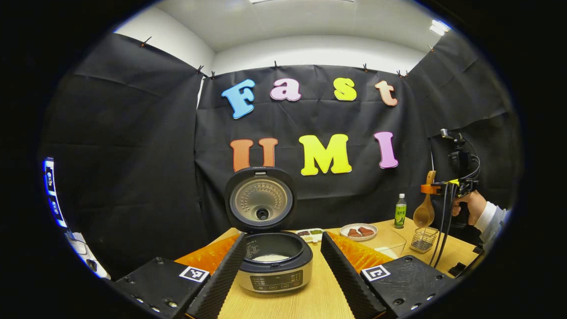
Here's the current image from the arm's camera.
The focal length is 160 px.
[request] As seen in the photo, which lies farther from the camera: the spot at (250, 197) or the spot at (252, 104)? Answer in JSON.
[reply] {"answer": "spot at (252, 104)"}
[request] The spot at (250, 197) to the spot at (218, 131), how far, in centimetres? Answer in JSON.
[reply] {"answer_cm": 78.2}
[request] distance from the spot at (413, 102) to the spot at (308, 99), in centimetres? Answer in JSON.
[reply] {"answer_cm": 95.2}
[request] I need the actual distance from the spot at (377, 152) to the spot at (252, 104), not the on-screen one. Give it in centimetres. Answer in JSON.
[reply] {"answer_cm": 96.7}
